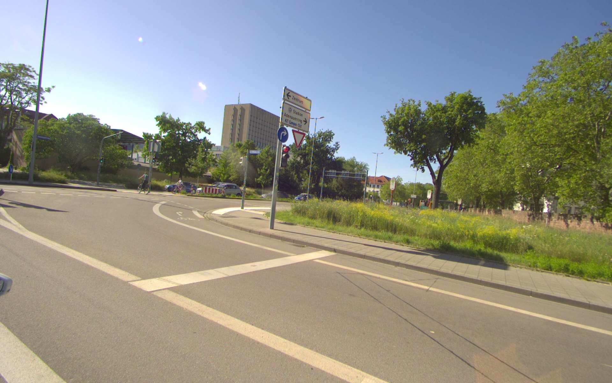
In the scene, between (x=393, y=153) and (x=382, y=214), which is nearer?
(x=382, y=214)

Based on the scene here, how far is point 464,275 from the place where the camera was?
7.92 metres

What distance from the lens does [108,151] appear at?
3999cm

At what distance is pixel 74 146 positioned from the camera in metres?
36.9

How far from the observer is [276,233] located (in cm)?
1142

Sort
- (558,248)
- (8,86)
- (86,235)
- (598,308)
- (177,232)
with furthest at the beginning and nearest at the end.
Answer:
(8,86) > (558,248) > (177,232) > (86,235) > (598,308)

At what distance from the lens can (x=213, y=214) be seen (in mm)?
15513

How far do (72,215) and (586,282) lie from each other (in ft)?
50.7

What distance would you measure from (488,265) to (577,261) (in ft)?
11.9

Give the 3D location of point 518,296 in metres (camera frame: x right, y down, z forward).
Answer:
(4.62, 2.04, 6.89)

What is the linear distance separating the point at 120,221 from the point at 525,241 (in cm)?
1412

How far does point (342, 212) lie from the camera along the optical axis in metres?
15.1

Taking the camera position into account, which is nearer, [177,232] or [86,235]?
[86,235]

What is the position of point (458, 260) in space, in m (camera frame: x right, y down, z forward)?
(4.71, 1.82, 9.80)

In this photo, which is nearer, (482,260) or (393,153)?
(482,260)

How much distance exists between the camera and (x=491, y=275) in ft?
26.8

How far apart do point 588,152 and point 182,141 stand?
183 ft

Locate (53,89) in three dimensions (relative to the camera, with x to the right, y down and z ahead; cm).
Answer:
(-4502, -1888, 5580)

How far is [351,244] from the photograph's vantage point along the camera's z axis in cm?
1081

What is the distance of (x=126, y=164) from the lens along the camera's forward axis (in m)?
47.8

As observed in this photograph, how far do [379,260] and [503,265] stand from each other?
4.07 m

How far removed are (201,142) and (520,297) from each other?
54767 mm

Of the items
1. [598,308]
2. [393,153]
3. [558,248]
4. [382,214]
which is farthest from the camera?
[393,153]
